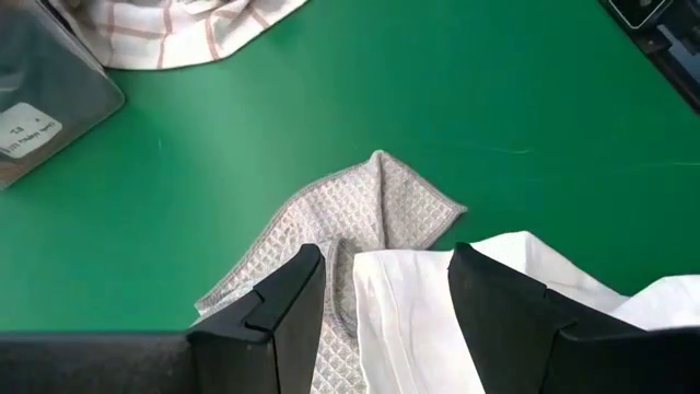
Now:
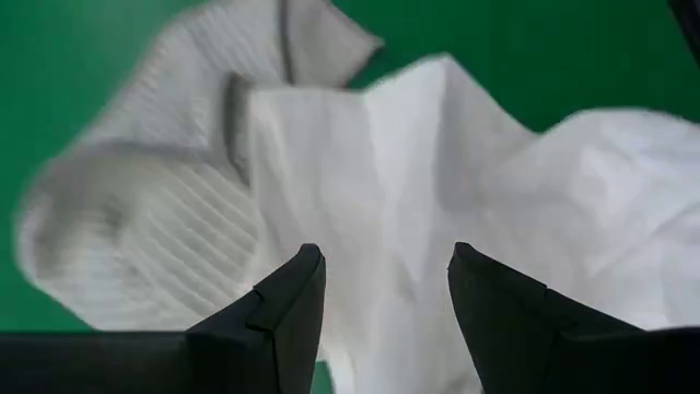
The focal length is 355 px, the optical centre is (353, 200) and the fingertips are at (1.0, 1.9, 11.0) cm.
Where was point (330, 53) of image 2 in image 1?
[420, 218]
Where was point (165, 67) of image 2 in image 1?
[288, 228]
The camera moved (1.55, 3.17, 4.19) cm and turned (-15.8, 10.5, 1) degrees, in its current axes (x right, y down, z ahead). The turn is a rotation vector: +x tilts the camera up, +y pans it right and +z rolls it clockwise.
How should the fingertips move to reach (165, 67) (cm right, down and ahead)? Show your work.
In image 1: (288, 228)
Lens distortion: small
Corrected for the turn = (288, 228) rotated by (15.8, -10.5, -1) degrees = (215, 130)
Parallax in y = 130 − 67 = 63 px
Pixels from centre = 130 − 200 = -70 px
Depth = (focal length × move down − pixels from centre × move ahead) / parallax = (355 × 3.17 − (-70) × 4.19) / 63 = (1125.35 − (-293.3)) / 63 = 1418.65 / 63 = 22.5 cm
Right of the camera = (x − centre x) × depth / focal length = (165 − 353) × 22.5 / 355 = -11.9 cm
Down from the camera = (y − centre y) × depth / focal length = (67 − 200) × 22.5 / 355 = -8.4 cm
Offset = (right, down, depth) − fingertips = (-11.9, -8.4, 22.5) − (1.0, 1.9, 11.0) = (-12.9, -10.3, 11.5) cm
Would closing now pinch that exact spot? no
